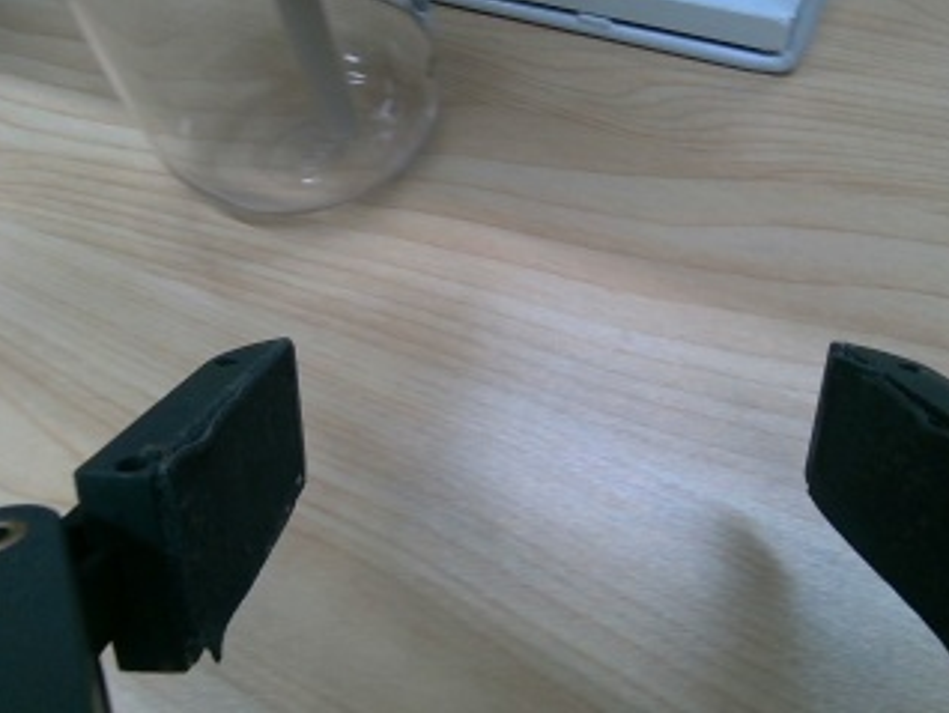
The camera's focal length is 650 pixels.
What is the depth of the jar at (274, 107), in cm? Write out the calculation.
Real size ≈ 9.2 cm
Endpoints: (126, 107), (437, 107)
Size in pixels = 437 - 126 = 311 px
Depth = focal length · real size / size in pixels = 650 · 9.2 / 311 = 19.2 cm
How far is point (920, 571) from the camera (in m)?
0.074
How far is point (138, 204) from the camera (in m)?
0.165
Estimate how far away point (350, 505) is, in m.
0.118
